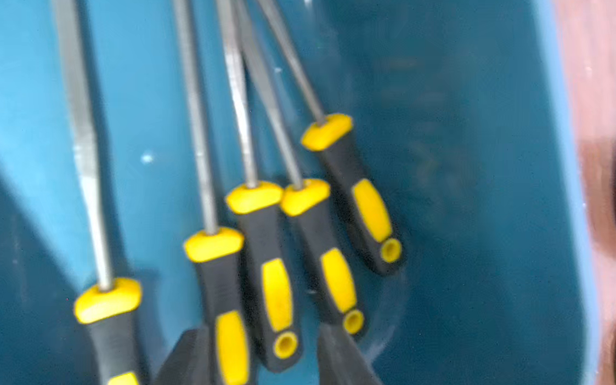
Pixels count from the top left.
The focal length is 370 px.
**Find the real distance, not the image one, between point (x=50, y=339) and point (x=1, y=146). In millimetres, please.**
56mm

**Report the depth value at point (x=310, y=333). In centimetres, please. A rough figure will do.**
16cm

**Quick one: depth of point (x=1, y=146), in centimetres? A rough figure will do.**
9cm

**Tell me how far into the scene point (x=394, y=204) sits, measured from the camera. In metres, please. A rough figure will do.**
0.15m

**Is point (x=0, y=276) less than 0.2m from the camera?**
yes

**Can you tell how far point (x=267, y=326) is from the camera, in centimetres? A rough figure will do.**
12cm

